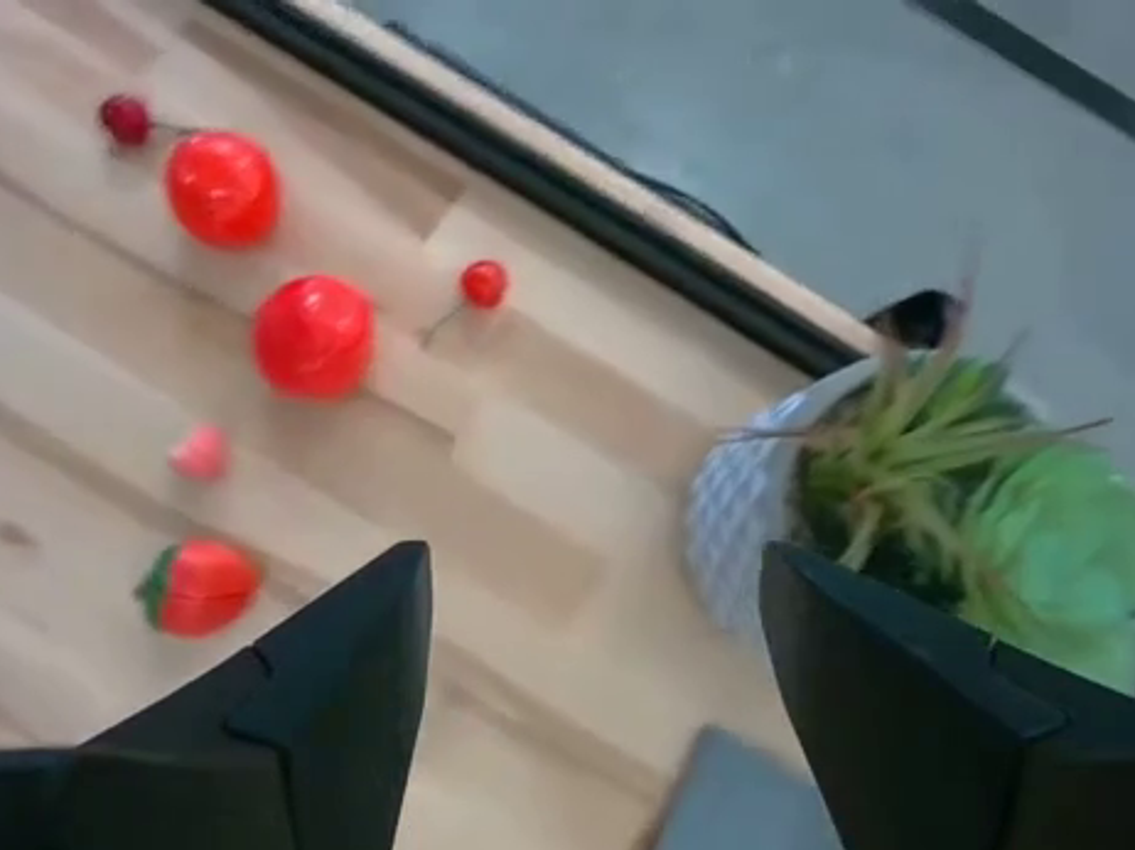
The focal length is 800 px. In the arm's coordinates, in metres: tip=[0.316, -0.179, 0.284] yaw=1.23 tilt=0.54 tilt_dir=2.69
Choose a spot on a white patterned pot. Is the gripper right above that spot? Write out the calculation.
White patterned pot: pixel (939, 514)
Spot straight below the gripper: (522, 578)
Error right in the picture ~ 0.125 m
Error up in the picture ~ 0.020 m
Picture right, in the arm's axes = (cos(yaw), sin(yaw)) = (cos(1.23), sin(1.23)) = (0.334, 0.942)
Picture up, in the arm's axes = (-sin(yaw), cos(yaw)) = (-0.942, 0.334)
Move = error right * picture right + error up * picture up = 0.125 * (0.334, 0.942) + 0.020 * (-0.942, 0.334) = (0.023, 0.124) m
Goal = tip + move = (0.316, -0.179) + (0.023, 0.124) = (0.339, -0.055) m
Length of the move = sqrt(0.023**2 + 0.124**2) = 0.126 m
Lined up (within 0.02 m)? 0.126 >= 0.02, so no
